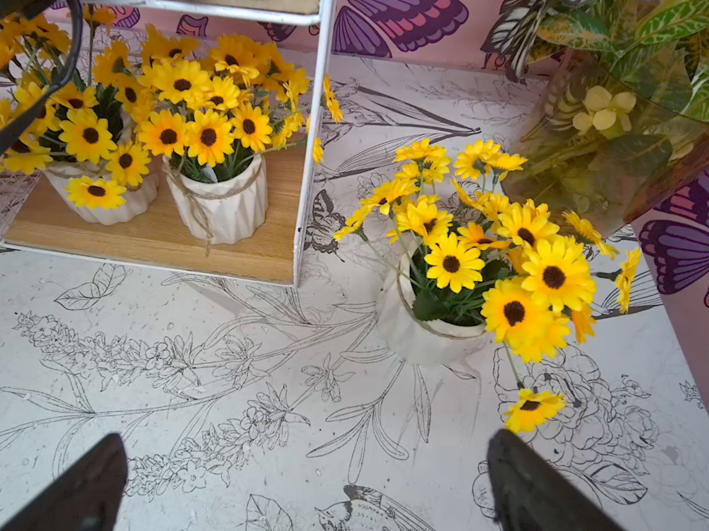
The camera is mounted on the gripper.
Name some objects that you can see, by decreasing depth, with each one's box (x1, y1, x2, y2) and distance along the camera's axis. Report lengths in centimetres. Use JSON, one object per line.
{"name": "potted yellow flower", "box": [137, 36, 309, 244], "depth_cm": 25.2}
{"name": "potted yellow flower", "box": [335, 140, 616, 364], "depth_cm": 23.9}

